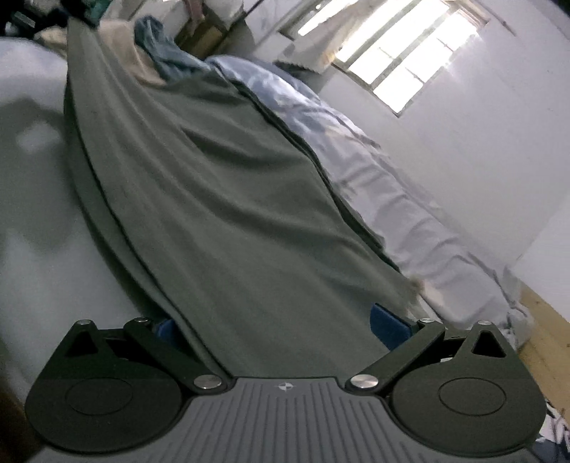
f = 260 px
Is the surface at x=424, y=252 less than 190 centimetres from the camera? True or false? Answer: true
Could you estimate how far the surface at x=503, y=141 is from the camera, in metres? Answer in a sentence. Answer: The surface at x=503, y=141 lies at roughly 1.073 metres from the camera.
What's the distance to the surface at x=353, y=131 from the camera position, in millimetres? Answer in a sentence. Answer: In camera coordinates, the surface at x=353, y=131 has a depth of 1083 millimetres.
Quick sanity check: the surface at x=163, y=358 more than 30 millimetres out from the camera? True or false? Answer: true
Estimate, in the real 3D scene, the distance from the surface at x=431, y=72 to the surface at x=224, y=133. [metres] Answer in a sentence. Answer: Between the surface at x=431, y=72 and the surface at x=224, y=133, the distance is 1.599 metres.
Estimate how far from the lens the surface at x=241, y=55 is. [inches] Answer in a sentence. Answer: The camera is separated from the surface at x=241, y=55 by 53.4 inches.
